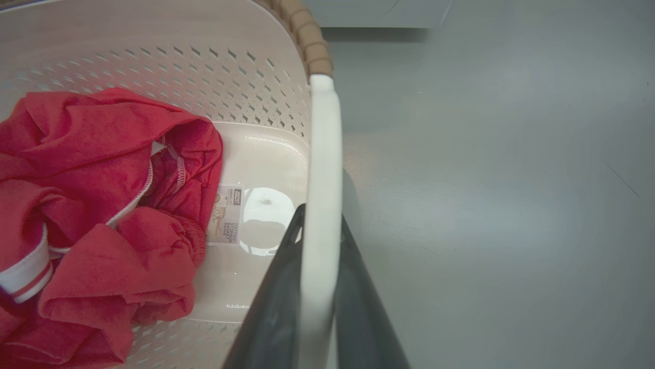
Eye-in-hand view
I'm wondering how far the garment at (112, 157) is from the label at (223, 227). Give it in centimeters. No need to be exact. Write numbers in words.
nine centimetres
Length of the label at (223, 227) (longest side)? Give it in centimeters. No need to be exact. Write numbers in words.
five centimetres
What is the depth value of the laundry basket at (226, 58)? Give it in centimeters. No need to be exact. Write numbers in words.
sixteen centimetres
